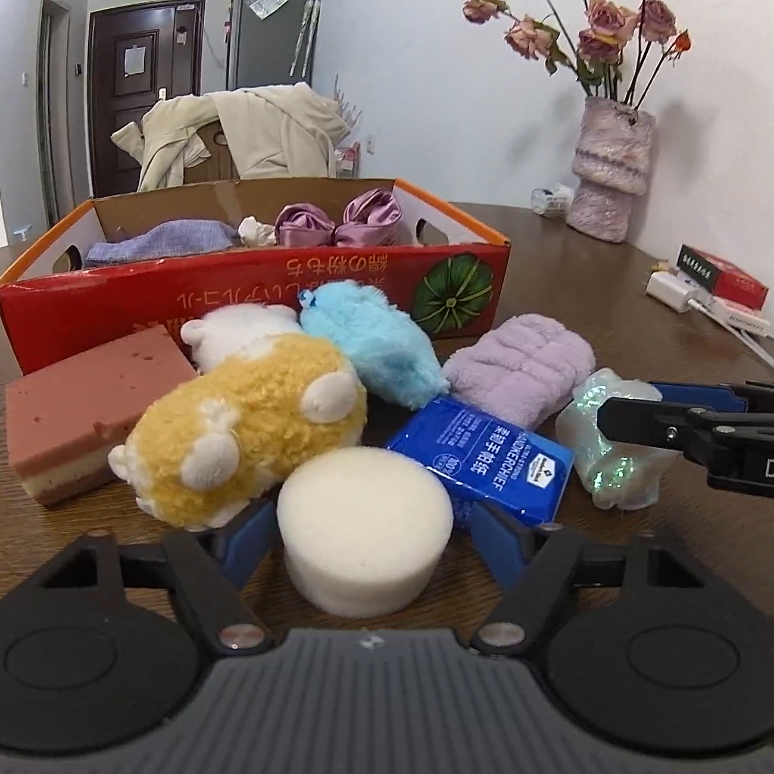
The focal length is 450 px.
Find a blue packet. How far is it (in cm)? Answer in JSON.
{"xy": [483, 458], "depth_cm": 17.7}
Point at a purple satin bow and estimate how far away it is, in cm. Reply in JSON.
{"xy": [370, 218], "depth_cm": 38.9}
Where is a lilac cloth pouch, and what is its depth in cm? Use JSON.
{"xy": [526, 367], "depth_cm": 22.4}
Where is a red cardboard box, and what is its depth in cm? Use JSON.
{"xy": [56, 312], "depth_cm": 20.4}
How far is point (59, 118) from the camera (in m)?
2.50
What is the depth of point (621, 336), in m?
0.35
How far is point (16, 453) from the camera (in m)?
0.14
